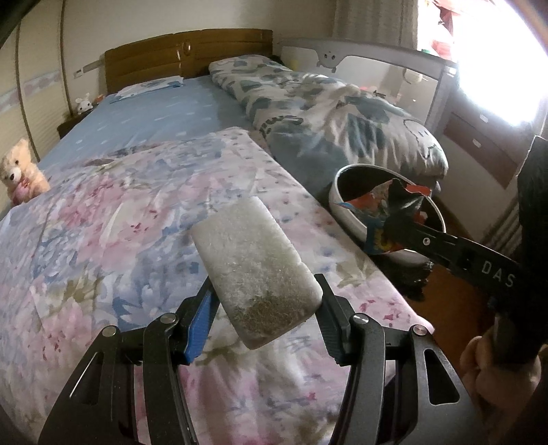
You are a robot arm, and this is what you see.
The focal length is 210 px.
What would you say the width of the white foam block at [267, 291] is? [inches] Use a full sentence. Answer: The estimated width of the white foam block at [267, 291] is 1.8 inches.
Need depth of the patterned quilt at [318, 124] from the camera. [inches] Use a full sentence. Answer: The camera sees the patterned quilt at [318, 124] at a depth of 17.5 inches.
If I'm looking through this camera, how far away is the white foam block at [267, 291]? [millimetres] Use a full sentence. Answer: In camera coordinates, the white foam block at [267, 291] has a depth of 96 millimetres.
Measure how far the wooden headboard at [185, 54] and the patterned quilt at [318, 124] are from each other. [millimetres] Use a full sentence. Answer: Going straight from the wooden headboard at [185, 54] to the patterned quilt at [318, 124] covers 2011 millimetres.
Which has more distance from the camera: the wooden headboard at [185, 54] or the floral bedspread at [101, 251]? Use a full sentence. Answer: Comparing how far the floral bedspread at [101, 251] and the wooden headboard at [185, 54] are from the camera, the farther is the wooden headboard.
